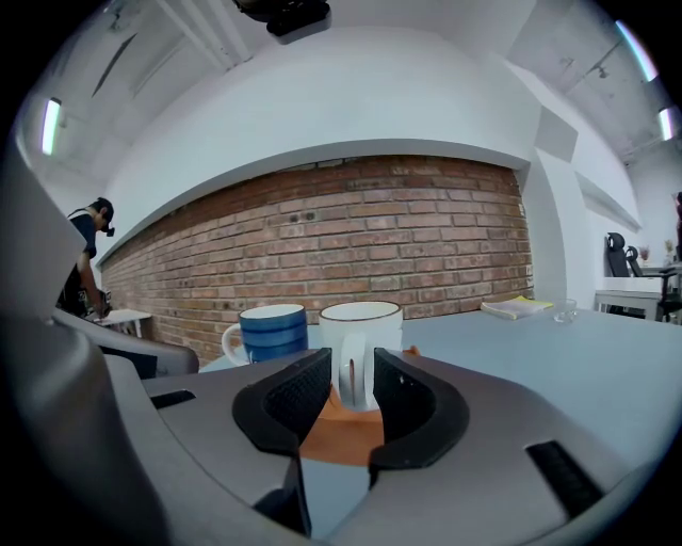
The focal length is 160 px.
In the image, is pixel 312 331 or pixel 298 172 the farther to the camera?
pixel 298 172

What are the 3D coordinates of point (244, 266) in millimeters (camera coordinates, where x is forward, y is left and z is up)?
(634, 451, 24)

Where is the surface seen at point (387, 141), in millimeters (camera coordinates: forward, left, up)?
(466, -139, 457)

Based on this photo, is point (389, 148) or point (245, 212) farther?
point (245, 212)

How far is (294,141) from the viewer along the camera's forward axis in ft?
1.58

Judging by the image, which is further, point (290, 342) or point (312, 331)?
point (312, 331)

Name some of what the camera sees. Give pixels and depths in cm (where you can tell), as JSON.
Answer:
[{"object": "white cup", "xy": [363, 325], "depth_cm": 11.2}, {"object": "brick wall", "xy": [404, 245], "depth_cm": 57.7}, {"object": "yellowish booklet", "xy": [516, 307]}]

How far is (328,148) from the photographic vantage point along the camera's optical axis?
1.631ft

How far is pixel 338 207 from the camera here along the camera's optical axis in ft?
1.97

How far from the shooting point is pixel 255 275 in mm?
628

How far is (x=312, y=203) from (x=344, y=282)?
0.34 metres

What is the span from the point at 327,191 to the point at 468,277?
659 millimetres

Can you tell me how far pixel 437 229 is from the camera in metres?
0.56

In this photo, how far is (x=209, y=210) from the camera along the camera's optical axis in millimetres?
660

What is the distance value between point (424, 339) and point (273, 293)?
0.57 metres

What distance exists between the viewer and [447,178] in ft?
1.84

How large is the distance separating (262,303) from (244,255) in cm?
22.6

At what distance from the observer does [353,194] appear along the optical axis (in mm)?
596
